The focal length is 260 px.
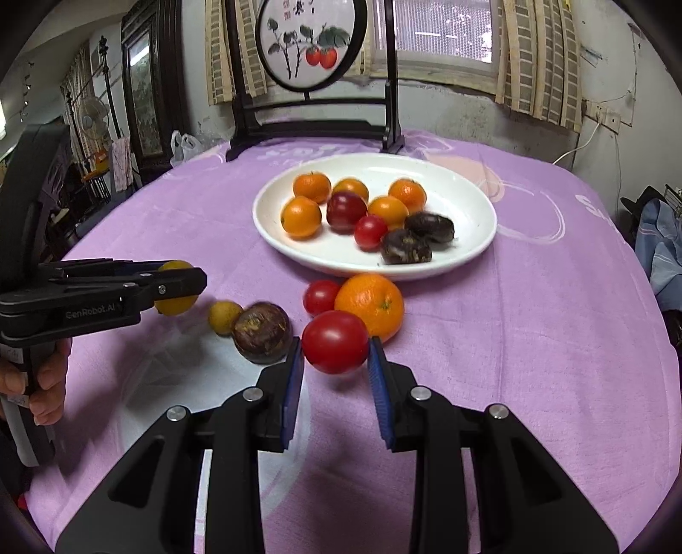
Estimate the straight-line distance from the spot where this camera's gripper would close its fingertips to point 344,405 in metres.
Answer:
0.04

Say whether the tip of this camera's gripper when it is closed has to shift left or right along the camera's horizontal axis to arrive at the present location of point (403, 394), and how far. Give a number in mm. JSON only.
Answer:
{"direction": "right", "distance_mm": 20}

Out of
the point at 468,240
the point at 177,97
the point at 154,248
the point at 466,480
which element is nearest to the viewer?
the point at 466,480

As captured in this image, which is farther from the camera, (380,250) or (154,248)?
(154,248)

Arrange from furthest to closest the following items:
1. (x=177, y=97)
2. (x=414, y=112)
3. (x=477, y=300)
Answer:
(x=177, y=97), (x=414, y=112), (x=477, y=300)

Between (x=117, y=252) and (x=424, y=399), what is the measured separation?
0.41m

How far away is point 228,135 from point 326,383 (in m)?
1.53

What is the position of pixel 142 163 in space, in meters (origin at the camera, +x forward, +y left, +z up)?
(1.365, 1.414, 0.829)

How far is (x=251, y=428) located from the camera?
2.46 inches

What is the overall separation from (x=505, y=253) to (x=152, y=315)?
34.6cm

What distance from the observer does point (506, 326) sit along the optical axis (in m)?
0.17

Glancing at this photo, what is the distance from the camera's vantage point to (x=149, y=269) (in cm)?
14.9

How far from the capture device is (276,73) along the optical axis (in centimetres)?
42.3

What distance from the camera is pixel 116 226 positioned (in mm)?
325

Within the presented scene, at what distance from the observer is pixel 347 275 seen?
18.4 centimetres

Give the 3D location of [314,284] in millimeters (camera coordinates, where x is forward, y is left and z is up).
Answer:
(186, 16, -4)

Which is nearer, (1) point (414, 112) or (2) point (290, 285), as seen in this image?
(2) point (290, 285)

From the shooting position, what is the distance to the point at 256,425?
6.6 centimetres

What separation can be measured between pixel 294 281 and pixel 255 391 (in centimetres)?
14.8

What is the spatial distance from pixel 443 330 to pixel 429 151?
1.213 feet

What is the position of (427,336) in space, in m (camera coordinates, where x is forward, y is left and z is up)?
(0.174, -0.063, -0.041)

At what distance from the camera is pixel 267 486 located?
0.352 ft

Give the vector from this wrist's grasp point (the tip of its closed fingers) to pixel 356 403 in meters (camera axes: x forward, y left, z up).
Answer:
(0.014, -0.010, -0.038)

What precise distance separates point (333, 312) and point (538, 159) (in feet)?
3.69

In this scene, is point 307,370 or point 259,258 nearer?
point 307,370

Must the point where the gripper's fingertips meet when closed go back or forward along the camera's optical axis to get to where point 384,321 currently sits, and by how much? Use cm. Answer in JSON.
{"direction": "forward", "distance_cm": 2.4}

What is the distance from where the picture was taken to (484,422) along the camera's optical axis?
0.06 m
